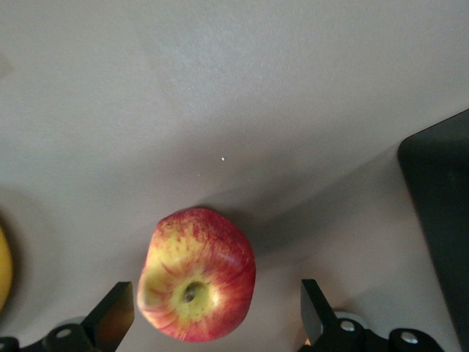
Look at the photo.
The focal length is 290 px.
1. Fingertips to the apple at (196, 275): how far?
0.9 in
